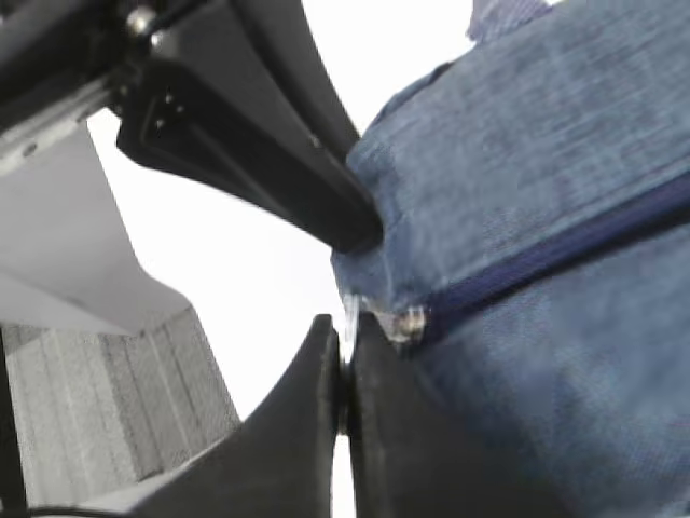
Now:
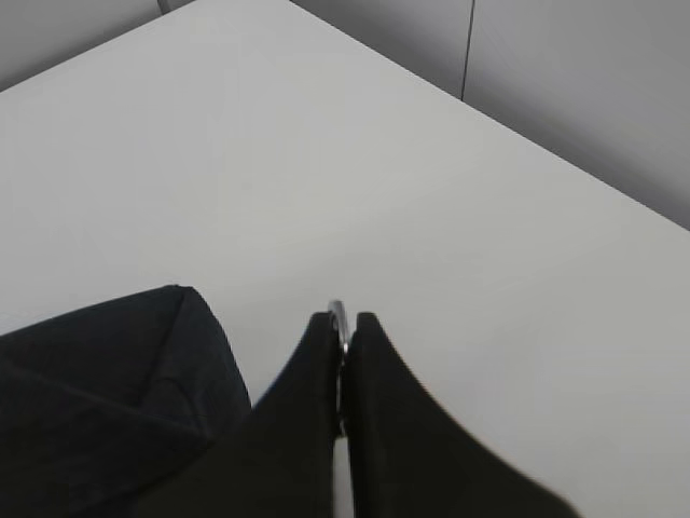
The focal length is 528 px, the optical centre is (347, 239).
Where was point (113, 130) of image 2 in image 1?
out of view
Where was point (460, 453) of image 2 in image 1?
on the gripper
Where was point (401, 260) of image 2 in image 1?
out of view
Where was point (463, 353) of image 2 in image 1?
out of view
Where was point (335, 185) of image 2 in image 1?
out of view
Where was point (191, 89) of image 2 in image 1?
out of view
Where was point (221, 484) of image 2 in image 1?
on the gripper
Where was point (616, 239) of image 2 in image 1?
out of view
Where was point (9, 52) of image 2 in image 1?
out of view
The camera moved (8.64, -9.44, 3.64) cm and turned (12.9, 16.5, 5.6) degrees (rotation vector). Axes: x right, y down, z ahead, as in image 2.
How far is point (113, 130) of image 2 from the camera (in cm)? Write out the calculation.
Match in image 1: out of view, so can't triangulate
Depth by eye: about 50.6 cm
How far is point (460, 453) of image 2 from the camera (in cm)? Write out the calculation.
Match in image 1: it moves with the camera, so can't triangulate
Depth by eye: about 6.9 cm
